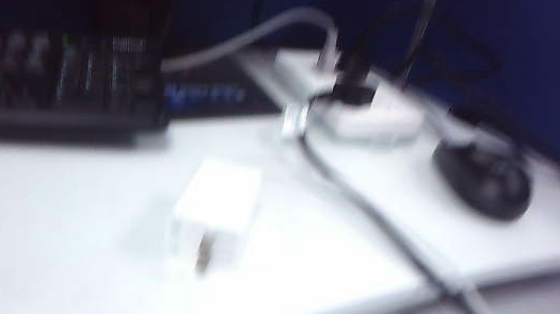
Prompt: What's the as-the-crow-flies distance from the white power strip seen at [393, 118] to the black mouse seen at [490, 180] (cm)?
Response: The distance is about 11.0 cm.

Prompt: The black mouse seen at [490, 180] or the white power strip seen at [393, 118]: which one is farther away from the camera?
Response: the white power strip

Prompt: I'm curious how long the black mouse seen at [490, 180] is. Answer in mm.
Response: About 79 mm, I think.

